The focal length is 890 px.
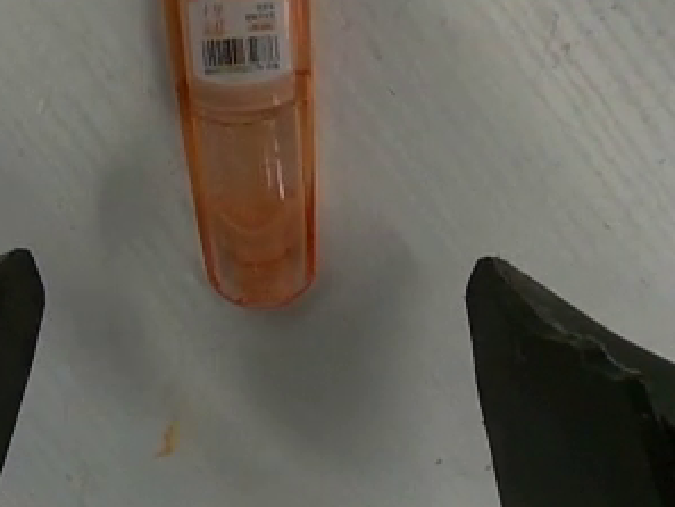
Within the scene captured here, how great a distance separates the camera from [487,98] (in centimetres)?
16.5

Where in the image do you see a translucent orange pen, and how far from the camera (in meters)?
(237, 76), 0.151 meters

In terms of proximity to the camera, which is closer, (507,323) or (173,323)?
(507,323)

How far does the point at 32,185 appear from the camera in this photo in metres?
0.172

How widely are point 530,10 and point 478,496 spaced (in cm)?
9.9

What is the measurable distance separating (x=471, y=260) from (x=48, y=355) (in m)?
0.088

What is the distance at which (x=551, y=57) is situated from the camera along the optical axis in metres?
0.162

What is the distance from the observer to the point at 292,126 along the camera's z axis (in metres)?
0.156

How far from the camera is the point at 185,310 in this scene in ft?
0.588

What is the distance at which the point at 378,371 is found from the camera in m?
0.182

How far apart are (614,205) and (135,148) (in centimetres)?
9.2

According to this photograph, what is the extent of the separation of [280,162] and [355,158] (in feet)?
0.056

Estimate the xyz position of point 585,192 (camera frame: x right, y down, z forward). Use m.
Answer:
(0.046, -0.012, 0.170)

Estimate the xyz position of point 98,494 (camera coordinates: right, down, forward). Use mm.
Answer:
(-51, 51, 193)

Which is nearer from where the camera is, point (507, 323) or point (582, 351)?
point (582, 351)

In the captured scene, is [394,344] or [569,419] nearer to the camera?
[569,419]

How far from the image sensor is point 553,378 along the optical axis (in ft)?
0.354

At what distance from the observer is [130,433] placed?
18.8 cm
